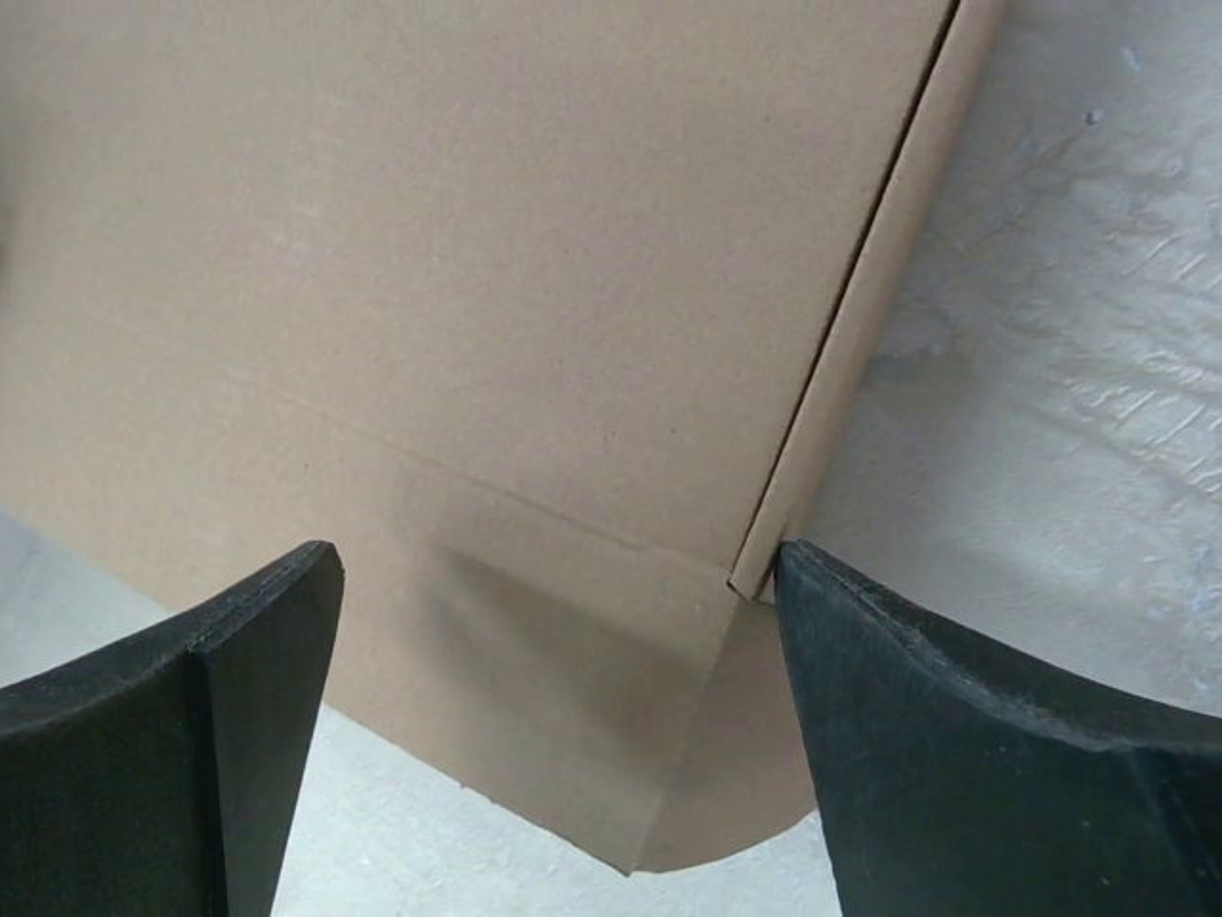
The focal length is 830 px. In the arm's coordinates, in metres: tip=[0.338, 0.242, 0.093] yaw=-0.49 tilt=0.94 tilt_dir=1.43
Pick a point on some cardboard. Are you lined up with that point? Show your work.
Cardboard: at (398, 281)
Going straight down, the gripper lands at: (572, 551)
Offset right in the picture ≈ -0.039 m
Offset up in the picture ≈ 0.054 m
Picture right, in the arm's axes = (cos(yaw), sin(yaw)) = (cos(-0.49), sin(-0.49)) = (0.882, -0.471)
Picture up, in the arm's axes = (-sin(yaw), cos(yaw)) = (0.471, 0.882)
Move = offset right · picture right + offset up · picture up = -0.039 · (0.882, -0.471) + 0.054 · (0.471, 0.882) = (-0.009, 0.066) m
Target = tip + move = (0.338, 0.242) + (-0.009, 0.066) = (0.329, 0.308) m
Length of the move = √((-0.009)² + 0.066²) = 0.067 m
Lined up (within 0.02 m)? 0.067 ≥ 0.02, so no
